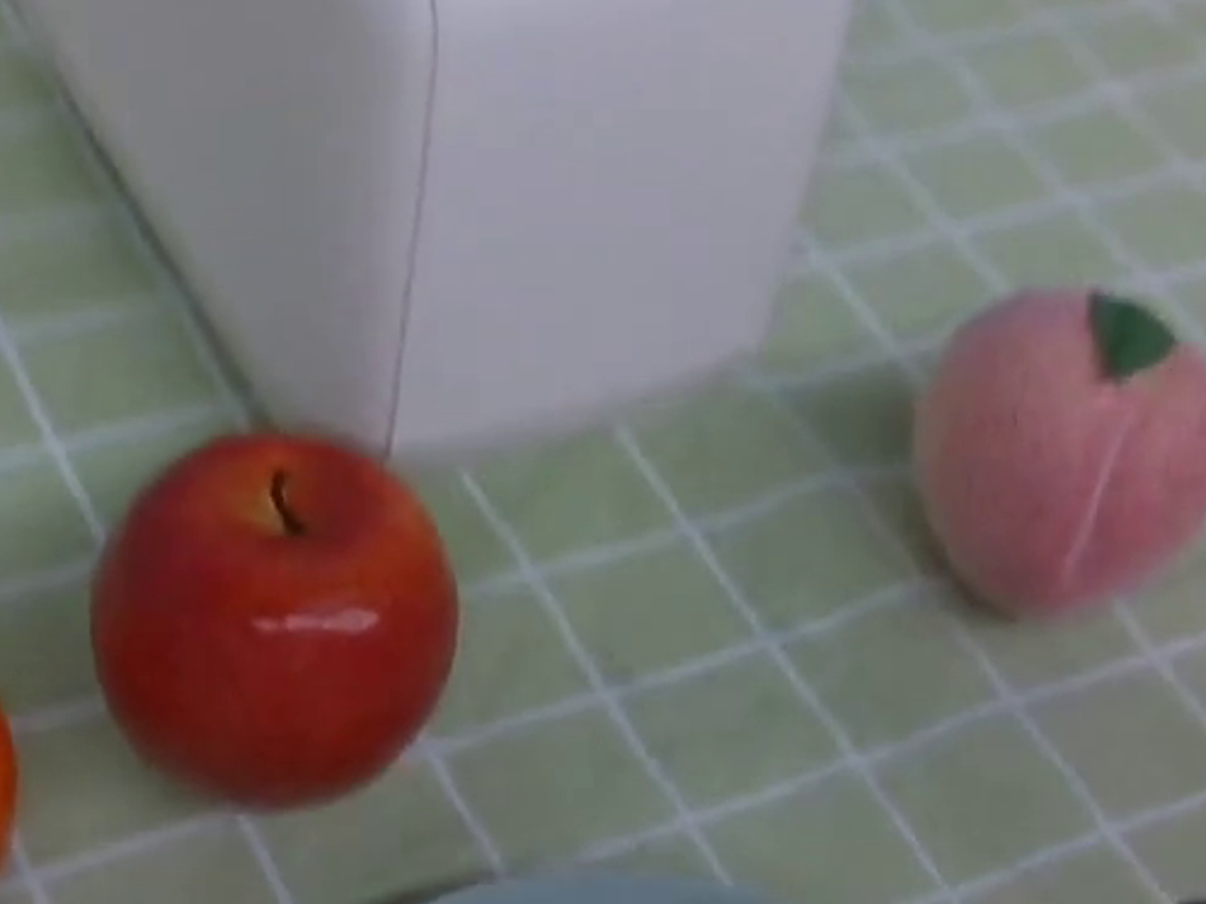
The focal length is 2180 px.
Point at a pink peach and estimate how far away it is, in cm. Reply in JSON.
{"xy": [1069, 413], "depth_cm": 51.3}
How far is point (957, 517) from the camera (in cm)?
53.4
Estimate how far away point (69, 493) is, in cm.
53.2
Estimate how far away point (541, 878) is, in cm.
45.7
